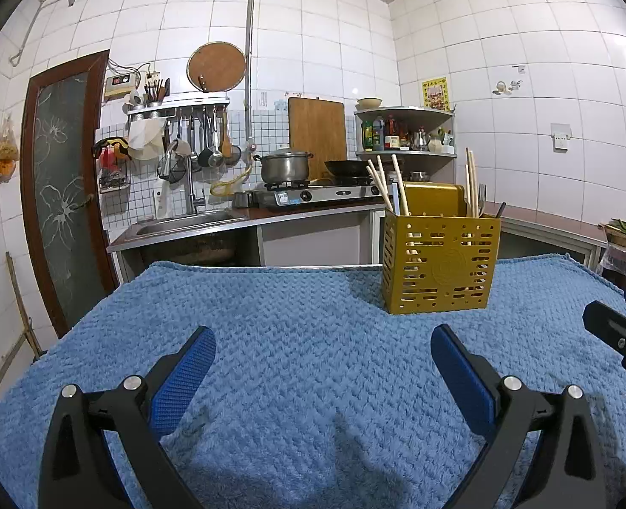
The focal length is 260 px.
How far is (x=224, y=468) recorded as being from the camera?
0.427 ft

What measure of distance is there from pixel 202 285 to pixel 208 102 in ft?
4.024

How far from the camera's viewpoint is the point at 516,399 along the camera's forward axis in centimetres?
5.0

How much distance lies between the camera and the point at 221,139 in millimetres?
1322

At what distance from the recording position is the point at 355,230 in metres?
1.352

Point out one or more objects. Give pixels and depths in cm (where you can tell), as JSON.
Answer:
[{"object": "kitchen sink", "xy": [180, 223]}, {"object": "blue towel", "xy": [312, 323], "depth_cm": 31.6}]

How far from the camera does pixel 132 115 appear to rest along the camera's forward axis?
3.295 feet

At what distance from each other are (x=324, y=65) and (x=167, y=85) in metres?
1.081

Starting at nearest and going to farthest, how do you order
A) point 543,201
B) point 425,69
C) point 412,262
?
point 412,262 → point 543,201 → point 425,69

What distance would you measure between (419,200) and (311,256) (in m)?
0.920

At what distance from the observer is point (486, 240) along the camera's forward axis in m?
0.285

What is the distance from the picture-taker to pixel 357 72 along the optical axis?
1.671 m

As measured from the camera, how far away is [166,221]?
3.719 ft

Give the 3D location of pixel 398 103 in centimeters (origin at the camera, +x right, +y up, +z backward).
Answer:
(72.9, 130.9, -192.1)

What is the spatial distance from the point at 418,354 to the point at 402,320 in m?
0.068

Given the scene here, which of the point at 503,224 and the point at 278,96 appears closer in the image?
the point at 503,224

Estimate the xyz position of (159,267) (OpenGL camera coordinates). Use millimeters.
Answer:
(-321, -26, -482)
